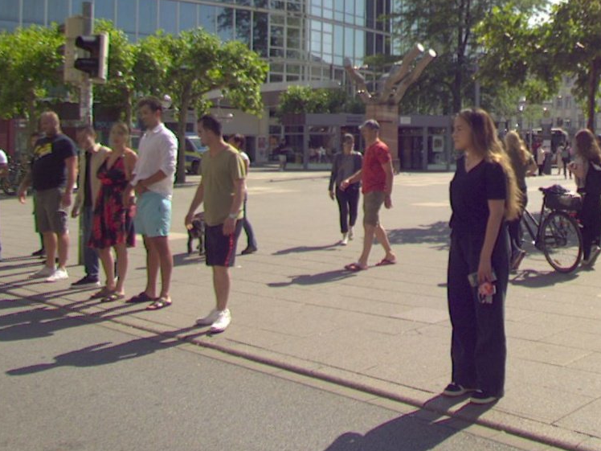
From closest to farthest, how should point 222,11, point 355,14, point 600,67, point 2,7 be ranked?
point 600,67
point 2,7
point 222,11
point 355,14

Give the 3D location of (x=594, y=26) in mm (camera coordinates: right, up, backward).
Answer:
(5423, 3540, -13909)

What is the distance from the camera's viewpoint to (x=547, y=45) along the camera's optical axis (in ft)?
48.6

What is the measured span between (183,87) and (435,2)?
34871mm

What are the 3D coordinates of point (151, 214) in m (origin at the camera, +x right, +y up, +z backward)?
(-1.34, 0.12, -7.77)

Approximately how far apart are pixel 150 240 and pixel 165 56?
22491 millimetres

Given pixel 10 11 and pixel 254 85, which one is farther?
pixel 10 11

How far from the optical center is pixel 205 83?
3317 cm

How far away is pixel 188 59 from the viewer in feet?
101

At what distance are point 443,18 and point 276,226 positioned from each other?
47.4 m

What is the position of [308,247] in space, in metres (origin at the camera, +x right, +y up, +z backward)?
(0.15, -0.31, -12.36)

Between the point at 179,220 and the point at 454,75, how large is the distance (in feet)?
185

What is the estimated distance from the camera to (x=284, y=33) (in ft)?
232

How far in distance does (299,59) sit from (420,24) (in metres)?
15.1

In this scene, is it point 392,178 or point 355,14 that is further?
point 355,14

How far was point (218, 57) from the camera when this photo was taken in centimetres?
3110

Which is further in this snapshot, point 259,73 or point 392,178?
point 259,73

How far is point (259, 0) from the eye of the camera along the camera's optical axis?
69.4 m

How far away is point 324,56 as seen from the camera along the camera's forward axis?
75253 millimetres

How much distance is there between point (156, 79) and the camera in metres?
29.5

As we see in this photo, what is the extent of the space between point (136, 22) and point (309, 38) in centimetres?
1582

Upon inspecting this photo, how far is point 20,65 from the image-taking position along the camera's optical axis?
26890 millimetres

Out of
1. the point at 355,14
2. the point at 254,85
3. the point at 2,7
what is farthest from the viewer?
the point at 355,14
